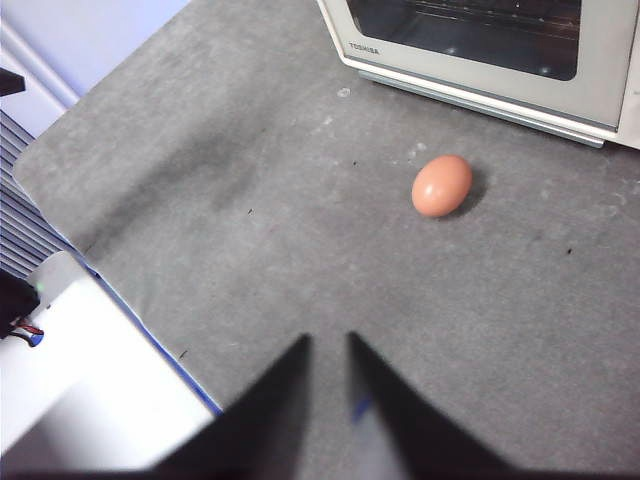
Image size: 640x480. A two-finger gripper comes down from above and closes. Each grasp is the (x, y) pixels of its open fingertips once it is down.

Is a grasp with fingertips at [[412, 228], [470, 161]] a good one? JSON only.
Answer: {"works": true}

